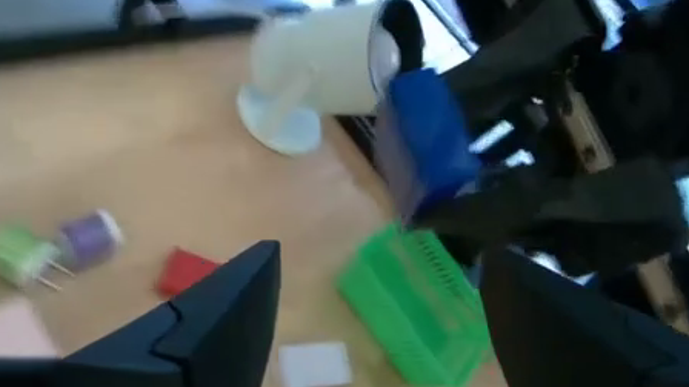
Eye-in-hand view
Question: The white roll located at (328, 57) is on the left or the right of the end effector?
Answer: Left.

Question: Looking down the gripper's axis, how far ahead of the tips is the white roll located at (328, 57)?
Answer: 14.0 in.

